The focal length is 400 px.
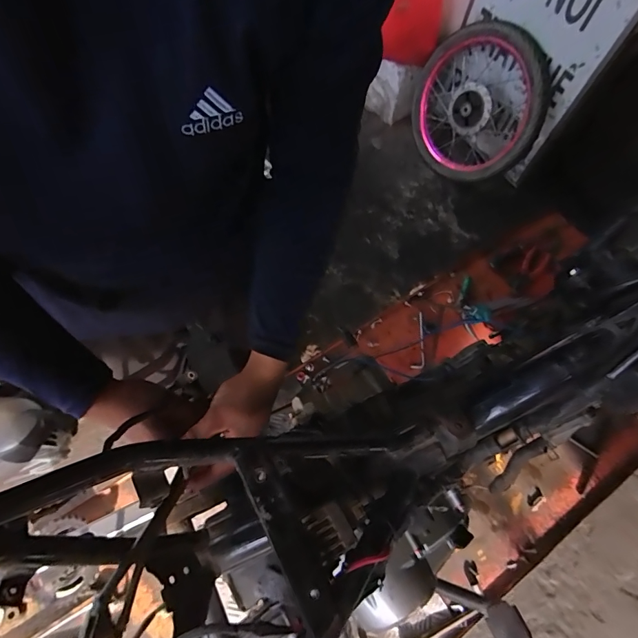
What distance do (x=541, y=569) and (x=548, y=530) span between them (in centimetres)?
47.5

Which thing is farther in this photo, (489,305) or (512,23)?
(512,23)

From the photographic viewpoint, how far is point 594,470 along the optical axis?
2.783 ft

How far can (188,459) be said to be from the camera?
33.0 cm

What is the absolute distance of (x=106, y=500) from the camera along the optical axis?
79.0 cm

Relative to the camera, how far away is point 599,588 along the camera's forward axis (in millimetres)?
1124

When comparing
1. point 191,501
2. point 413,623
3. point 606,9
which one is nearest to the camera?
point 191,501

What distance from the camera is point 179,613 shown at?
1.161 ft

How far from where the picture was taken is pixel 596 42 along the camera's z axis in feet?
3.728

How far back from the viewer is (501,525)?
31.67 inches

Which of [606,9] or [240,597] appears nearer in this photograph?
[240,597]

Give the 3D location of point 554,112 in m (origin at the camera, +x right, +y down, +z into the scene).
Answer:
(0.808, -0.707, 1.355)

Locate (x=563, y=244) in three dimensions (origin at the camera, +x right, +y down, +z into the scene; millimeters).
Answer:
(661, -200, 1070)

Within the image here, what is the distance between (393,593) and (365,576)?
15.7 cm

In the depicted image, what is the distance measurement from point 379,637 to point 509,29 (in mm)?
1734

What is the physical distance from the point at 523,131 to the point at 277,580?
1575mm

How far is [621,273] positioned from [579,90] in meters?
1.245

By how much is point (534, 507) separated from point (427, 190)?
4.062 feet

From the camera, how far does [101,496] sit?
789 mm

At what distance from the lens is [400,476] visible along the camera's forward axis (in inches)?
16.00

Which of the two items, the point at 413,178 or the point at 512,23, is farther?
the point at 413,178

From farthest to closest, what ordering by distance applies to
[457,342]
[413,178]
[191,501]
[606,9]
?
[413,178] → [606,9] → [457,342] → [191,501]

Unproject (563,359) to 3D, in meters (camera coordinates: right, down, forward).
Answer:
(0.233, 0.038, 0.378)
